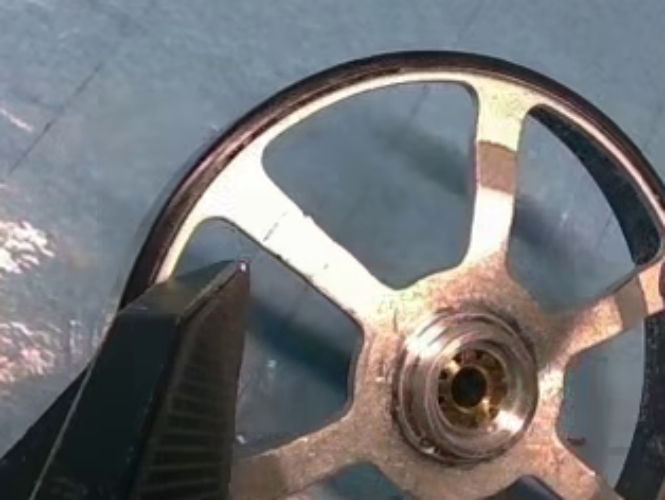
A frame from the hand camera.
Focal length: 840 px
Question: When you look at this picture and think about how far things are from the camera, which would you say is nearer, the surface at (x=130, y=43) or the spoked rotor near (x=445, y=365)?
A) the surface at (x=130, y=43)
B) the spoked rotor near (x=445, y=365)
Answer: B)

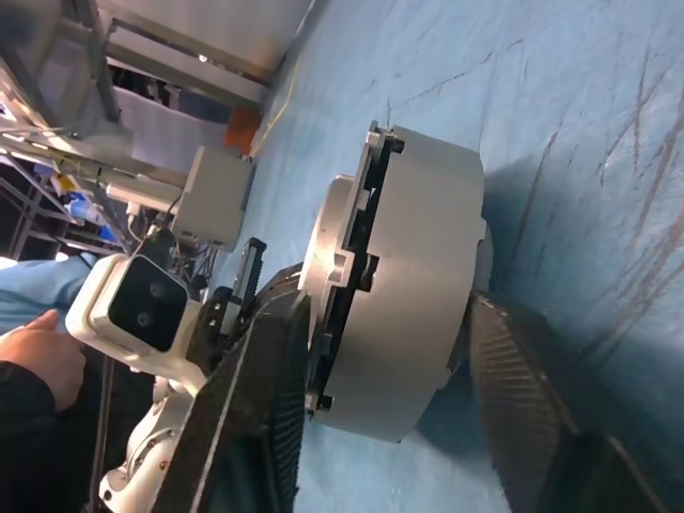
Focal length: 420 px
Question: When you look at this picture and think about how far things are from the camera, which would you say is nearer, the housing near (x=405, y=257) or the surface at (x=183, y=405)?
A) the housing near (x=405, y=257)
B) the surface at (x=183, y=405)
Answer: A)

